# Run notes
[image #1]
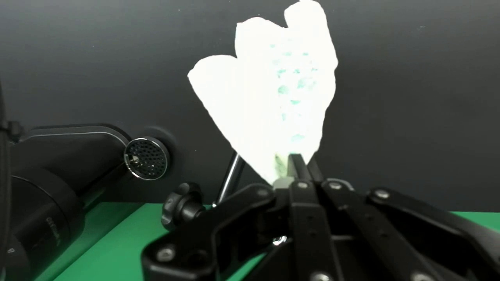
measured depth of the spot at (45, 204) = 37.9 centimeters
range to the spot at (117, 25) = 51.2 centimeters
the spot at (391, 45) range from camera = 46.4 centimeters
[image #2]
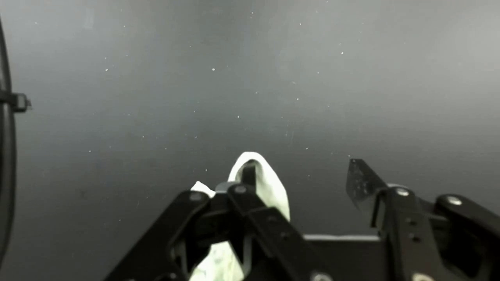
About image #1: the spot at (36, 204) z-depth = 37.1 centimeters
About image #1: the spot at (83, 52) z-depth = 53.8 centimeters
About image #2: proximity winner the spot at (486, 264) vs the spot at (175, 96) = the spot at (486, 264)
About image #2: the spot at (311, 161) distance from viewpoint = 33.1 centimeters
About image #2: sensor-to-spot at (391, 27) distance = 31.6 centimeters
